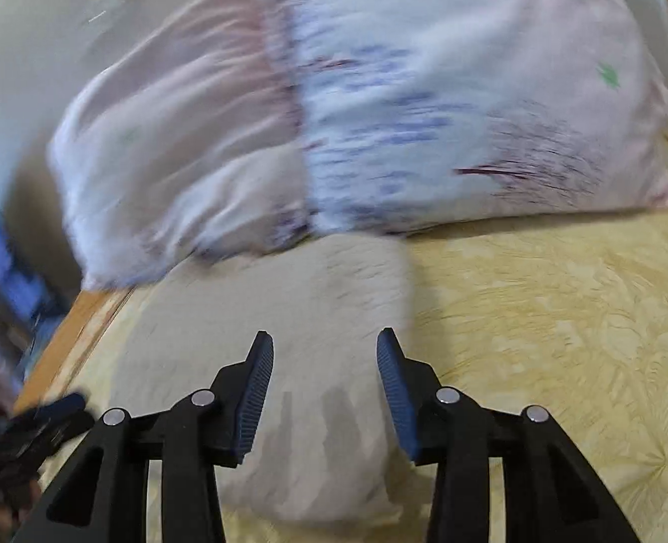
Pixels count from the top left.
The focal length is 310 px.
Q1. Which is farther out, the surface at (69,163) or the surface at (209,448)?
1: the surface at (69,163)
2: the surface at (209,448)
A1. 1

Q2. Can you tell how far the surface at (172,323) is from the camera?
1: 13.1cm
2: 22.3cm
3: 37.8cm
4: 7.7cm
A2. 2

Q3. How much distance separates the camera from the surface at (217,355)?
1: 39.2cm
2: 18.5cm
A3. 2

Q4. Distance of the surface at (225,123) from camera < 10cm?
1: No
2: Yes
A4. 1

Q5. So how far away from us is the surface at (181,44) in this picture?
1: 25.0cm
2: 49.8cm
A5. 1

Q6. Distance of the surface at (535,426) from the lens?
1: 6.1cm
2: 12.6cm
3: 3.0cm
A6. 1

